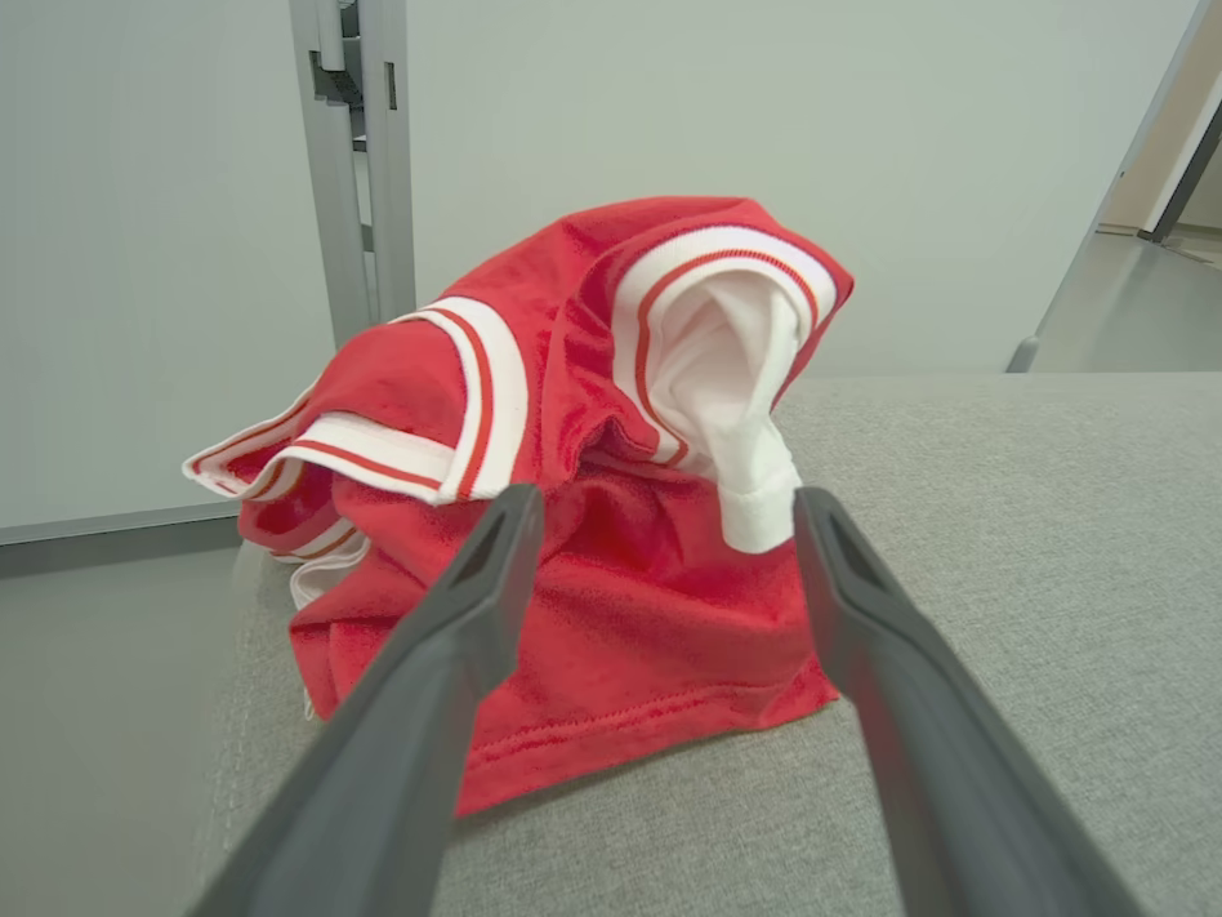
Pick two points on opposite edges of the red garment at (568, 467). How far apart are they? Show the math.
Actual size ≈ 17.4 cm
Endpoints: (464, 277), (715, 733)
Apparent size = √((715 − 464)² + (733 − 277)²) = 521 px
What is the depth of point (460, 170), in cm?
57.3
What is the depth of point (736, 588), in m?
0.18
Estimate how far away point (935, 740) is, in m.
0.06
